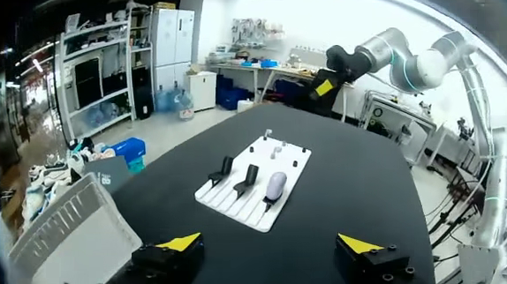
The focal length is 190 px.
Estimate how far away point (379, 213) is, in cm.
35.7
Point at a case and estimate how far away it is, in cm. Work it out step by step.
Position in the image: (276, 185)
Edges: (270, 202), (280, 172)
Span in pixels = √((280 − 270)² + (202 − 172)²) = 32 px
Physical span ≈ 5.5 cm
Depth = focal length × physical span ÷ span in pixels = 190 × 5.5 ÷ 32 = 32.7 cm
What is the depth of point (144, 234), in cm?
25.2
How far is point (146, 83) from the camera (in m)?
2.401
